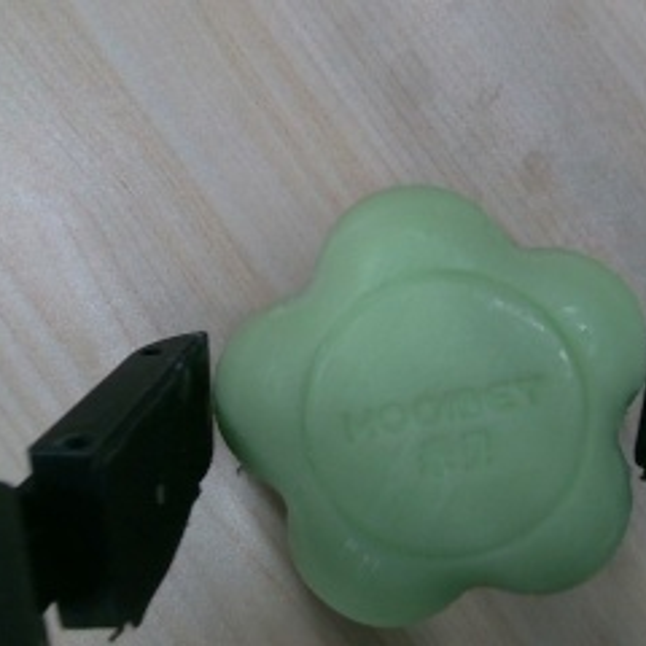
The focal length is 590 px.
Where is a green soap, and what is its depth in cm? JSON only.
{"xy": [426, 386], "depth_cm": 7.9}
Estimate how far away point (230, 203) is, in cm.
11.4
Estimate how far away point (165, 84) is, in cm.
11.3
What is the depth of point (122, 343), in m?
0.113
